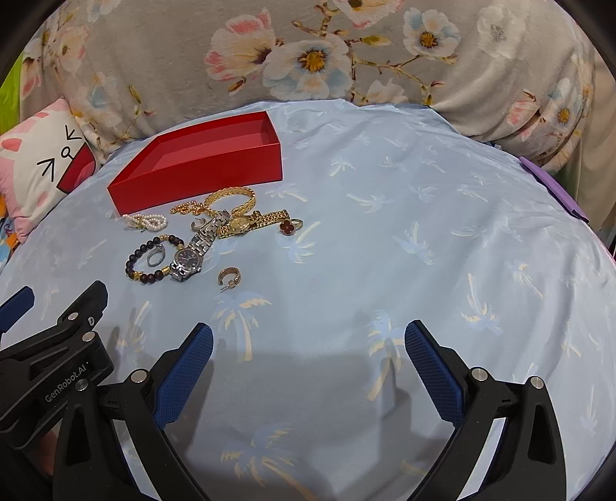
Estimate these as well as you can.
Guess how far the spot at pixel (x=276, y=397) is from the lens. Around 11.5 cm
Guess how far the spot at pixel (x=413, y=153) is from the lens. Around 36.8 cm
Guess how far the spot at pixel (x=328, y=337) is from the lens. Around 14.1 cm
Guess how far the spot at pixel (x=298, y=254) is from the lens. Around 19.4 cm
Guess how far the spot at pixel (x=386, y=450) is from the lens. Around 9.0 cm
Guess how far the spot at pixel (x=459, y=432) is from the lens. Around 4.1 cm
